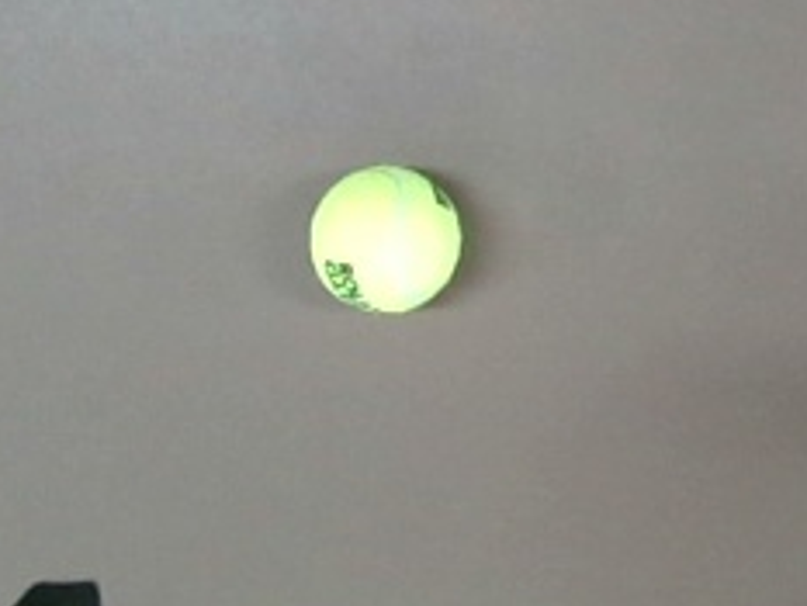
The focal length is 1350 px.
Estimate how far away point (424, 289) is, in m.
0.606
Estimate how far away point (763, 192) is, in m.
0.646
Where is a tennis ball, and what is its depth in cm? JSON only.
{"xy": [382, 230], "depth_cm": 59.2}
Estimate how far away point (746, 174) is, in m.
0.645
